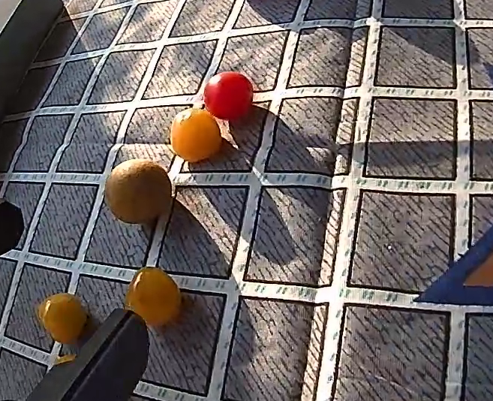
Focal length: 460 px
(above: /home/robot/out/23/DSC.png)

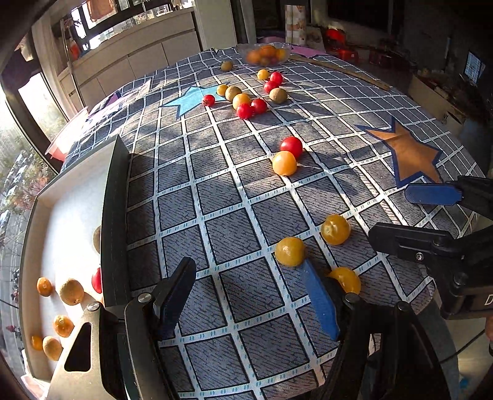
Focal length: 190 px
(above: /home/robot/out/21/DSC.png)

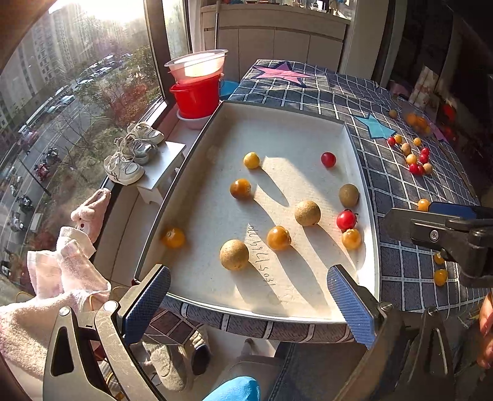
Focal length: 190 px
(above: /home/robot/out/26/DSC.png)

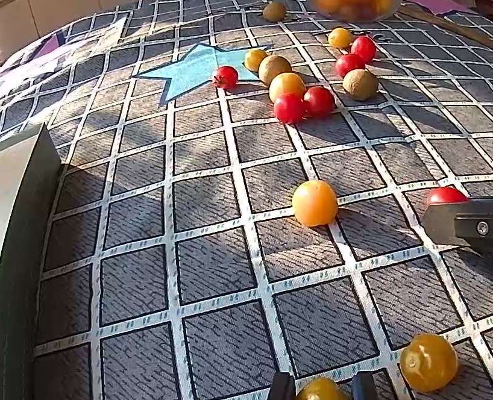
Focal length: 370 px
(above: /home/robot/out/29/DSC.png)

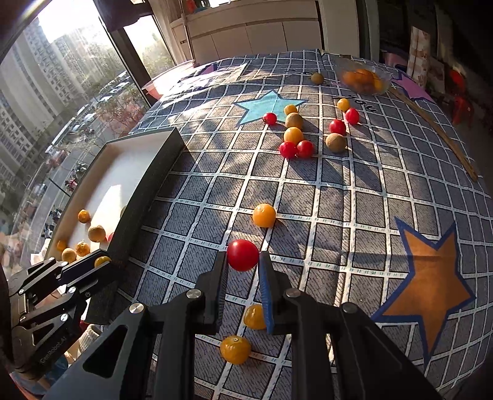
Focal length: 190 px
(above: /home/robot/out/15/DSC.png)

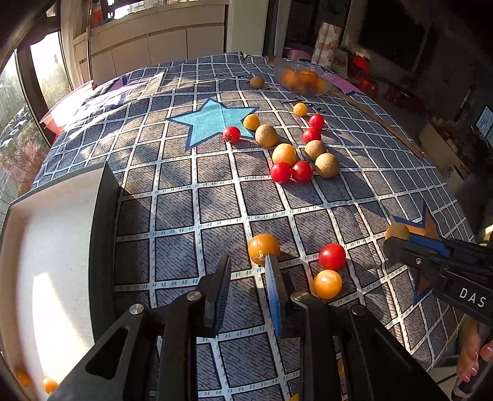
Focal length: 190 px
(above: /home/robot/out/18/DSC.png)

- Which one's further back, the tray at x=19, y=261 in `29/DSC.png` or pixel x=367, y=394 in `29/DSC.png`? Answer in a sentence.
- Between the tray at x=19, y=261 in `29/DSC.png` and pixel x=367, y=394 in `29/DSC.png`, the more distant from the lens is the tray at x=19, y=261 in `29/DSC.png`.
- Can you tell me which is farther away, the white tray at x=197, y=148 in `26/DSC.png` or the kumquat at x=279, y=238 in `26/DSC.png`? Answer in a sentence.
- Of the white tray at x=197, y=148 in `26/DSC.png` and the kumquat at x=279, y=238 in `26/DSC.png`, the more remote from the camera is the white tray.
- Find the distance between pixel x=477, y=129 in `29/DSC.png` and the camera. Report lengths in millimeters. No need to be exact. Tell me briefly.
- The scene depth at pixel x=477, y=129 in `29/DSC.png` is 226 mm.
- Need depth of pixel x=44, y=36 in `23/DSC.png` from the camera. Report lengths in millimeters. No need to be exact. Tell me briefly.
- The camera is separated from pixel x=44, y=36 in `23/DSC.png` by 304 mm.
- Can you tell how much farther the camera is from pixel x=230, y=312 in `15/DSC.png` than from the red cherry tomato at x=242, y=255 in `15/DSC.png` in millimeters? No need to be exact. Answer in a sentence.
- With the red cherry tomato at x=242, y=255 in `15/DSC.png` set to zero depth, pixel x=230, y=312 in `15/DSC.png` sits at 28 mm.
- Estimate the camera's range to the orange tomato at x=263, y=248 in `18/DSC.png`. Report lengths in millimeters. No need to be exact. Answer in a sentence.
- The camera is separated from the orange tomato at x=263, y=248 in `18/DSC.png` by 128 mm.
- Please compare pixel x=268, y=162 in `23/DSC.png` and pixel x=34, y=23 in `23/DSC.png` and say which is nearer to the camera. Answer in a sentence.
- Looking at pixel x=268, y=162 in `23/DSC.png` and pixel x=34, y=23 in `23/DSC.png`, what sits nearer the lens is pixel x=268, y=162 in `23/DSC.png`.
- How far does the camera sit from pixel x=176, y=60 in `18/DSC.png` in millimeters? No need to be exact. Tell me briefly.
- Pixel x=176, y=60 in `18/DSC.png` appears at a camera distance of 1034 mm.
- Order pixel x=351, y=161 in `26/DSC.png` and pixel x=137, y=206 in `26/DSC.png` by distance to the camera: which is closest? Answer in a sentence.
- Between pixel x=351, y=161 in `26/DSC.png` and pixel x=137, y=206 in `26/DSC.png`, the lens is nearest to pixel x=351, y=161 in `26/DSC.png`.
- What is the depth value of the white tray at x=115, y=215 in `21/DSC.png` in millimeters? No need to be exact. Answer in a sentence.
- Along the camera's viewing axis, the white tray at x=115, y=215 in `21/DSC.png` is 140 mm out.
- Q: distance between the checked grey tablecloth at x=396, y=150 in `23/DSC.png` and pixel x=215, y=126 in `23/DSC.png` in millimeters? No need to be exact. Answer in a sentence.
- A string stretched from the checked grey tablecloth at x=396, y=150 in `23/DSC.png` to pixel x=215, y=126 in `23/DSC.png` would measure 74 mm.
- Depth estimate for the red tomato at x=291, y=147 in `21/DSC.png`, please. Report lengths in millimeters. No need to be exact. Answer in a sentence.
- In camera coordinates, the red tomato at x=291, y=147 in `21/DSC.png` has a depth of 163 mm.
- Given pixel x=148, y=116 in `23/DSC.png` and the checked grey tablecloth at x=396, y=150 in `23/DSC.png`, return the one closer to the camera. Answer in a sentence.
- In the depth comparison of pixel x=148, y=116 in `23/DSC.png` and the checked grey tablecloth at x=396, y=150 in `23/DSC.png`, the closer one is the checked grey tablecloth at x=396, y=150 in `23/DSC.png`.
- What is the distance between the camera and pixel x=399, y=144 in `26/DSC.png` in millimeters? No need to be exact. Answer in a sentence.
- Seen from the camera, pixel x=399, y=144 in `26/DSC.png` lies at a depth of 303 mm.
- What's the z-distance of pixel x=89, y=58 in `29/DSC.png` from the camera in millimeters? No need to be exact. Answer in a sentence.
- The range from the camera to pixel x=89, y=58 in `29/DSC.png` is 380 mm.
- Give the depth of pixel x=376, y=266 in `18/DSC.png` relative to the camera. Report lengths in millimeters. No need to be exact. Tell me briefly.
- Pixel x=376, y=266 in `18/DSC.png` is at a depth of 140 mm.
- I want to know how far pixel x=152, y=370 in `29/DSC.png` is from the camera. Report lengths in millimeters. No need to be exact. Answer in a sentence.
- The z-distance from the camera to pixel x=152, y=370 in `29/DSC.png` is 133 mm.
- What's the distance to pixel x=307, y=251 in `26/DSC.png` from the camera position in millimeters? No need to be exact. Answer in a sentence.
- Looking through the camera, pixel x=307, y=251 in `26/DSC.png` is about 181 mm away.
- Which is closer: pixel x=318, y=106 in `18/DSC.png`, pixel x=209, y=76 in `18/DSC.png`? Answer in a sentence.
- When pixel x=318, y=106 in `18/DSC.png` and pixel x=209, y=76 in `18/DSC.png` are compared by distance to the camera, the closer is pixel x=318, y=106 in `18/DSC.png`.
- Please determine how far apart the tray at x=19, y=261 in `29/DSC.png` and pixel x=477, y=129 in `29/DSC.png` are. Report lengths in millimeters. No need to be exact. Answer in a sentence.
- The vector from the tray at x=19, y=261 in `29/DSC.png` to pixel x=477, y=129 in `29/DSC.png` has a length of 291 mm.
